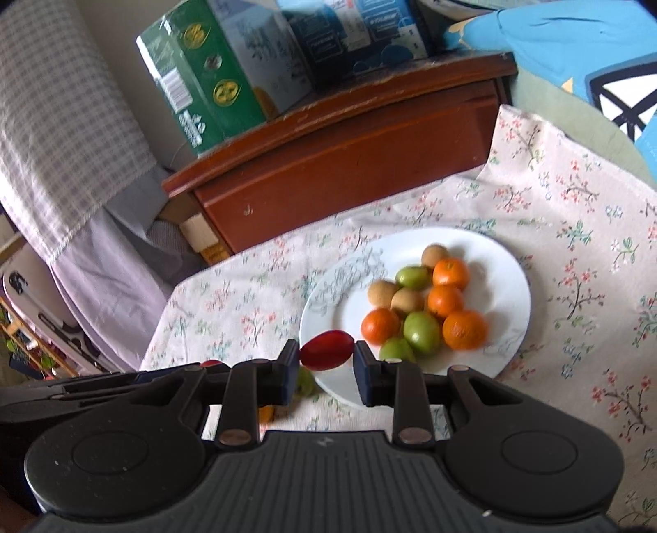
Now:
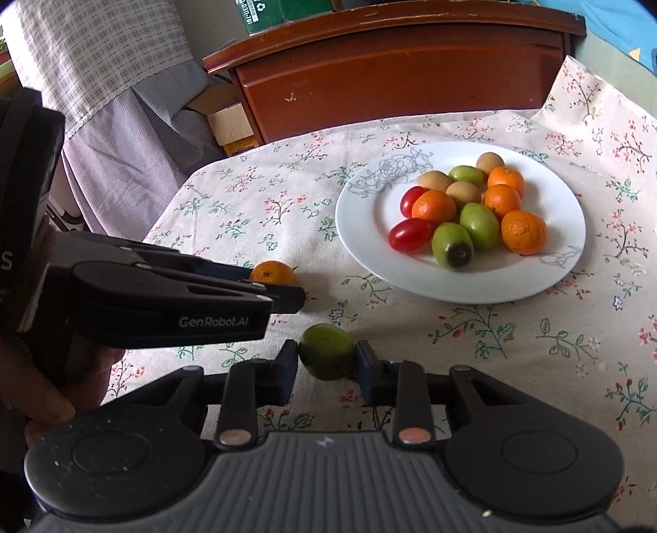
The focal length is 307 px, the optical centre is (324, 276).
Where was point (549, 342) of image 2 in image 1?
hidden
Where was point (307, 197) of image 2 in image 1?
[277, 314]
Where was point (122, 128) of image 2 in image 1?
[103, 247]
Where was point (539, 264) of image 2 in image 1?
[482, 358]
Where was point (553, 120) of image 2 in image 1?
[499, 172]
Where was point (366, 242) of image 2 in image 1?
hidden
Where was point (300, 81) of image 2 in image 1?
[253, 194]
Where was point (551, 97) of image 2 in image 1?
[493, 151]
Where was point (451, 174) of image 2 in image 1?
[397, 279]
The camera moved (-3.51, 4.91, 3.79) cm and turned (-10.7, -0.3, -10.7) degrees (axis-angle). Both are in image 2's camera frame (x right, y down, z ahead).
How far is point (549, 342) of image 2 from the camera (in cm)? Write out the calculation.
Same point in image 1: hidden, so can't triangulate
Depth by eye: about 13.9 cm
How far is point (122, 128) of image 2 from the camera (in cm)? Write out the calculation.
Same point in image 1: (103, 247)
Lens distortion: too large to triangulate
Depth by eye: about 44.2 cm
